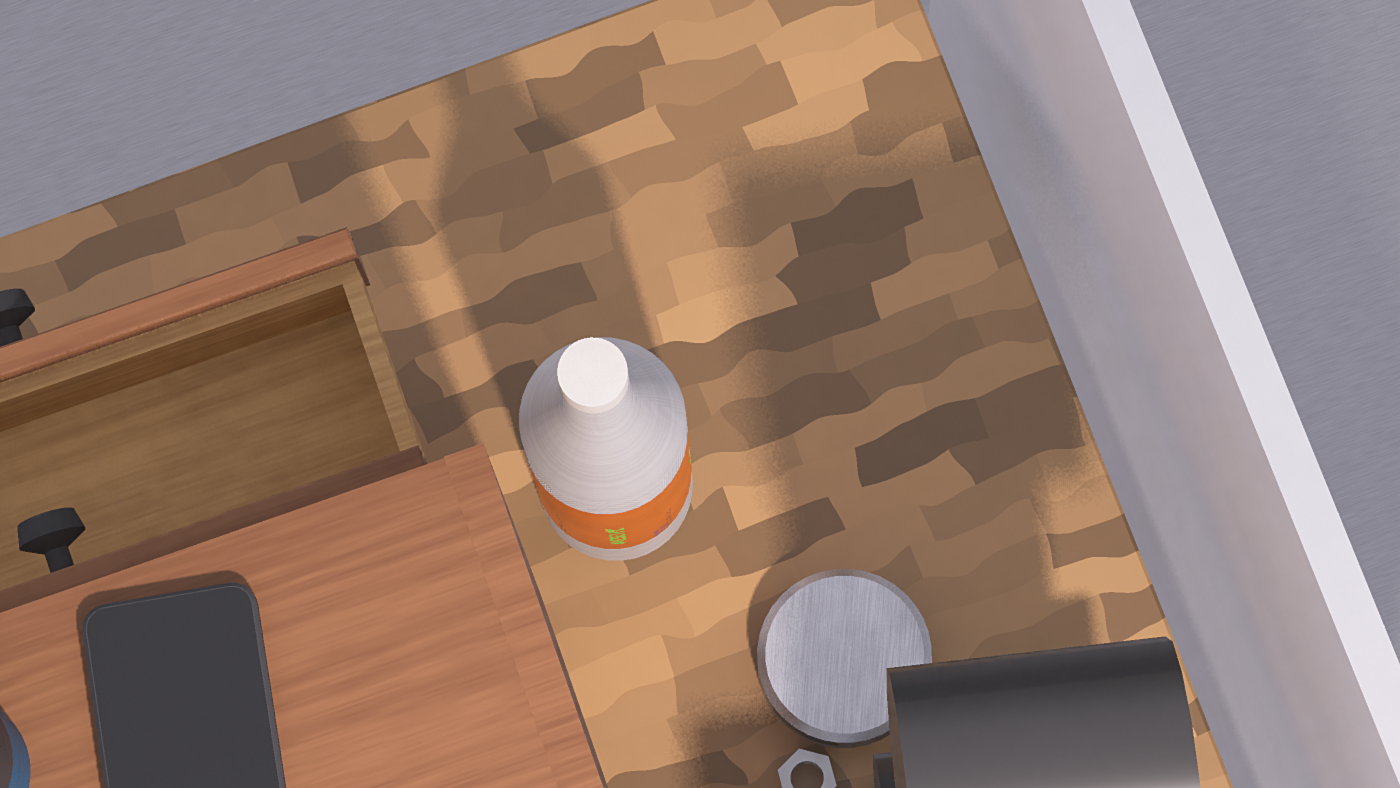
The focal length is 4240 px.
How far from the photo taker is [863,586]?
81.08 inches

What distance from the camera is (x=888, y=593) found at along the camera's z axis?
2059mm

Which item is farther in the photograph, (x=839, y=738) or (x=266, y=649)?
(x=839, y=738)

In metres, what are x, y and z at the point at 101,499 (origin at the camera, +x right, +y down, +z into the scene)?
(-0.258, 0.045, 1.825)

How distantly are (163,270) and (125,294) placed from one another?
0.074 ft

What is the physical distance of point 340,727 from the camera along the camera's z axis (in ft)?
5.366

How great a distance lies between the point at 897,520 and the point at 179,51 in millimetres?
864

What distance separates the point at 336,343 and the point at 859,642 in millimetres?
351

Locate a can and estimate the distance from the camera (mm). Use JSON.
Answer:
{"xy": [838, 655], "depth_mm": 2054}

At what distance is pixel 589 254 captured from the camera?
6.979 feet

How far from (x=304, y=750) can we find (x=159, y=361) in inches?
9.57

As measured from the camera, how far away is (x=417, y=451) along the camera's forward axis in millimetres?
1674

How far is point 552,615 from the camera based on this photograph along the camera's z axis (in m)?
2.094

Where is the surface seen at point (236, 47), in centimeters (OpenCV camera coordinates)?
(-30.5, -22.8, 278.6)

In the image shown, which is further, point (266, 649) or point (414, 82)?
point (414, 82)

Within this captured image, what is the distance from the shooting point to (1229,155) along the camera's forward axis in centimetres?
276.4

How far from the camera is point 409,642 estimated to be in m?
1.641

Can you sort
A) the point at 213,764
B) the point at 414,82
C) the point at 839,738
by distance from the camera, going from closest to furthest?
the point at 213,764
the point at 839,738
the point at 414,82
